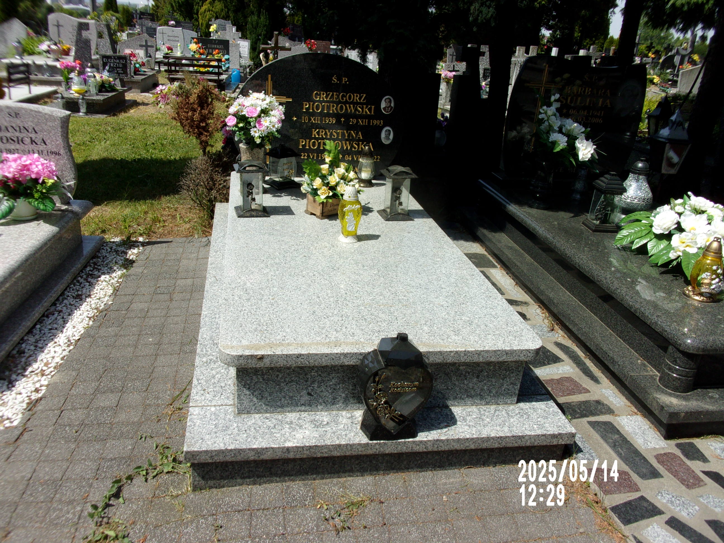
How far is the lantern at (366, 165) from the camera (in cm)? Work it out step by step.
Endpoints: (365, 145), (368, 187)
True span ≈ 28.5 cm
Apparent span = √((368 - 365)² + (187 - 145)²) = 42 px
Focal length ≈ 590 px
Depth = focal length · true span / apparent span = 590 · 28.5 / 42 = 400.4 cm
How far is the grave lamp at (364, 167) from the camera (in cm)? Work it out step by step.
Endpoints: (366, 144), (366, 187)
True span ≈ 29.0 cm
Apparent span = 187 - 144 = 43 px
Depth = focal length · true span / apparent span = 590 · 29.0 / 43 = 397.9 cm
